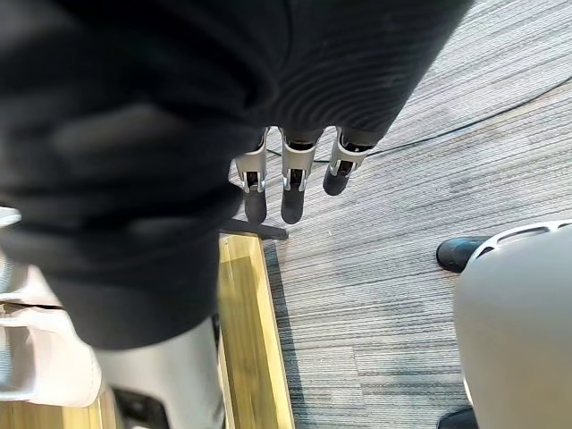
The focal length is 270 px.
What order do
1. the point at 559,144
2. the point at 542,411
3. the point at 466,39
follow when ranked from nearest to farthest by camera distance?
the point at 542,411 < the point at 559,144 < the point at 466,39

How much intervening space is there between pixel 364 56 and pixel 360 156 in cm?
7.7

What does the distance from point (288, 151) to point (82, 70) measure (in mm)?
103

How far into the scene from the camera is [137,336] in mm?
56

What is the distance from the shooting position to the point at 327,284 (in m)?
0.597

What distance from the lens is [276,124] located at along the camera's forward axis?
7.9cm

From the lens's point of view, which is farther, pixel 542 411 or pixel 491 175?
pixel 491 175

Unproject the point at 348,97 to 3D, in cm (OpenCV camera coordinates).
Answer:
(1.9, -3.5, 7.2)

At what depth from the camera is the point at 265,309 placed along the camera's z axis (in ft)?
1.849

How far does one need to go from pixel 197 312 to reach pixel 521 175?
576 millimetres

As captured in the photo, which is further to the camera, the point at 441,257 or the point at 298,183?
the point at 441,257

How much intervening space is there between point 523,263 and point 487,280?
0.066 feet

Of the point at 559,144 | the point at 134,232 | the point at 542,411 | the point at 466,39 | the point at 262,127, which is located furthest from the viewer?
the point at 466,39

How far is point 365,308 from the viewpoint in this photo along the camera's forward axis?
1.816 feet

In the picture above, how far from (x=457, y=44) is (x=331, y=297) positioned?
0.556 meters

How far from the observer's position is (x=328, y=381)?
58.1 centimetres

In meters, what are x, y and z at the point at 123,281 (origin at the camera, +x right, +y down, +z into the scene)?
(-0.030, 0.011, 0.051)

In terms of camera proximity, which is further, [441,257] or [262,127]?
[441,257]

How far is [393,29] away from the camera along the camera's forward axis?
52mm

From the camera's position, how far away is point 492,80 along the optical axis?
46.9 centimetres

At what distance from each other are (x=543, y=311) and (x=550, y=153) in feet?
1.497

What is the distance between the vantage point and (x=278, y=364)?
0.545m

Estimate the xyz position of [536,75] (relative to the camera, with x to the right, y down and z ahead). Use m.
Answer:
(0.433, -0.254, 0.437)
